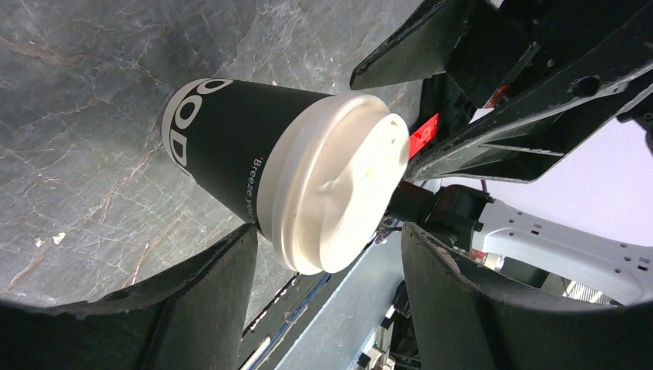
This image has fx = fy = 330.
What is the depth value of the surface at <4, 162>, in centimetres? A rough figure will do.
approx. 14 centimetres
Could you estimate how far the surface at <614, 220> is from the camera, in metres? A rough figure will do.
approx. 0.64 metres
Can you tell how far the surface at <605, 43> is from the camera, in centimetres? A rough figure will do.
approx. 13 centimetres
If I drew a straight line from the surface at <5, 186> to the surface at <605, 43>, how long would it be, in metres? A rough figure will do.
approx. 0.26 metres
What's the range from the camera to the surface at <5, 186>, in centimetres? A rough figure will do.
approx. 14 centimetres
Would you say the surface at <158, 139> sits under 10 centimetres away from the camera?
no
